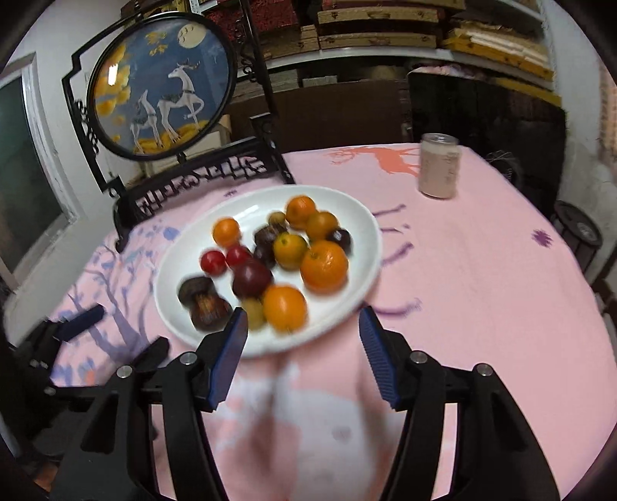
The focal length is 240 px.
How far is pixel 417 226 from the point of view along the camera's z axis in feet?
0.902

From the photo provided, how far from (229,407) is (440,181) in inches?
14.60

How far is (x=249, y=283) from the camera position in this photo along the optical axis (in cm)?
20.5

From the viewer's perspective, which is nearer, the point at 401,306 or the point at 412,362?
the point at 412,362

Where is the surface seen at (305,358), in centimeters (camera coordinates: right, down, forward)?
(0.0, 8.7, 18.0)

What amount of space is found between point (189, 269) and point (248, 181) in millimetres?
256

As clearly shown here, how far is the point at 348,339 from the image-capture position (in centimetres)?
18.8

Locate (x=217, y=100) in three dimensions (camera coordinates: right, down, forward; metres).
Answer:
(-0.162, -0.278, 0.350)

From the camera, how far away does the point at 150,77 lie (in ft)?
0.891

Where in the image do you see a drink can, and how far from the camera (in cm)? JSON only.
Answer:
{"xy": [439, 166], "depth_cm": 28.0}

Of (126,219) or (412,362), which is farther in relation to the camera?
(126,219)

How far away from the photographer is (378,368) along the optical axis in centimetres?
8.5

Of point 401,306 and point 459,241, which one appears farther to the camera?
point 459,241

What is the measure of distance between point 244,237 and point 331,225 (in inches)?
4.90

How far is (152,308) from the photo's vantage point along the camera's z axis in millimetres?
242

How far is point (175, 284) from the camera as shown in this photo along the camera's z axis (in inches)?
9.73

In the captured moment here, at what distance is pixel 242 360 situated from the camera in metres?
0.185

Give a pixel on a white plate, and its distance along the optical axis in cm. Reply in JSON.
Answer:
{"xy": [173, 308], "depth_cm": 21.4}

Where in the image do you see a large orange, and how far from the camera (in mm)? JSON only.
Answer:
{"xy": [324, 265], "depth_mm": 198}

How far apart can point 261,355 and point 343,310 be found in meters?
0.081
